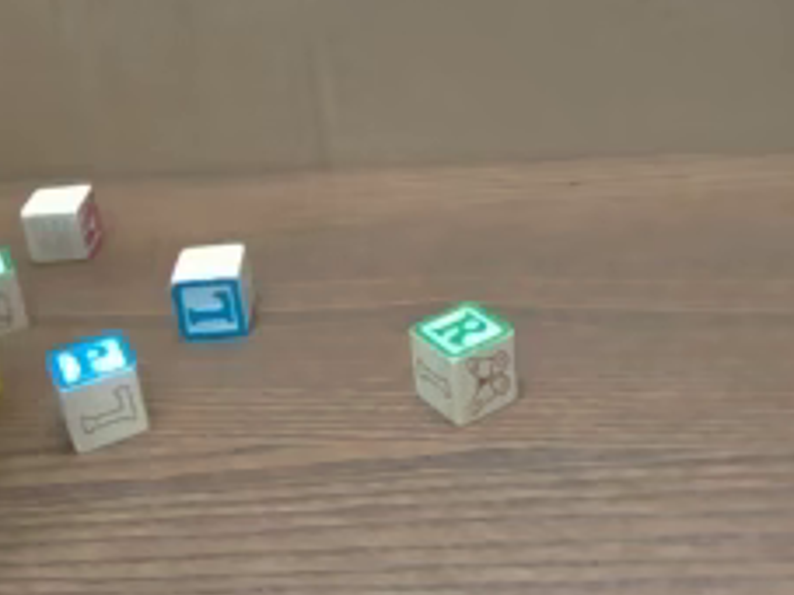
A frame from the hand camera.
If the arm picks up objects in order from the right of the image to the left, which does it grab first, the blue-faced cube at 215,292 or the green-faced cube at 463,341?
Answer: the green-faced cube
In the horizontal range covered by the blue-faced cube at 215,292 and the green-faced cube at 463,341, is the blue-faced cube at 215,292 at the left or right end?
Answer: left
